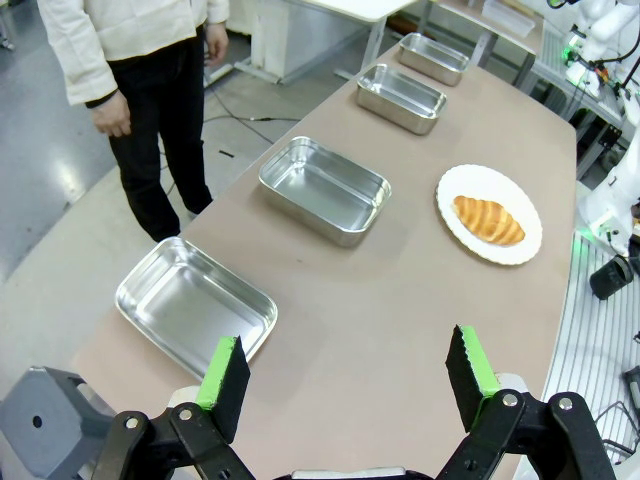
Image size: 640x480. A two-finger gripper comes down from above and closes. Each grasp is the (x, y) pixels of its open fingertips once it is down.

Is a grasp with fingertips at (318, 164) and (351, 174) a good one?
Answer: No

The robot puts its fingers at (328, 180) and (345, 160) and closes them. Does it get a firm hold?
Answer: Yes

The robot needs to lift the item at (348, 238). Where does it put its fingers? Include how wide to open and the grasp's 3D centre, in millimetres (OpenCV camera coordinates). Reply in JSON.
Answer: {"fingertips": [[352, 219], [382, 237]], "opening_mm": 54, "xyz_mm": [72, -25, 545]}

